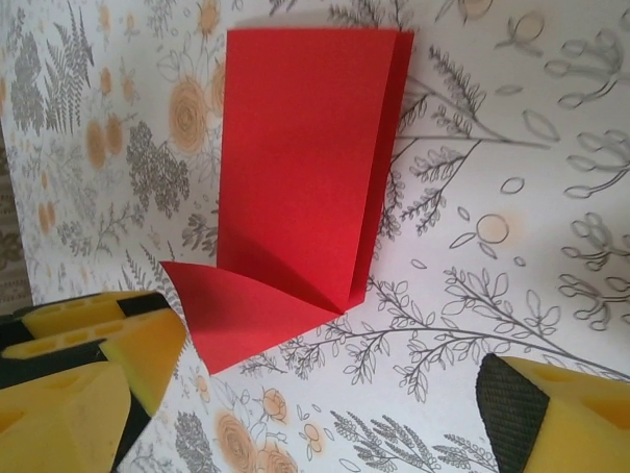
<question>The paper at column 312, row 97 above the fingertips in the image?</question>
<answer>Yes.</answer>
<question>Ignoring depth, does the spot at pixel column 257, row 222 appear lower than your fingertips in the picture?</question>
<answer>No.</answer>
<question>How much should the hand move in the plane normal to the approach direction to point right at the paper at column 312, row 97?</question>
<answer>0.4 cm right / 5.1 cm up.</answer>
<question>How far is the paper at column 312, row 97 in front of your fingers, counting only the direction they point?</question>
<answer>Roughly 8.3 cm.</answer>
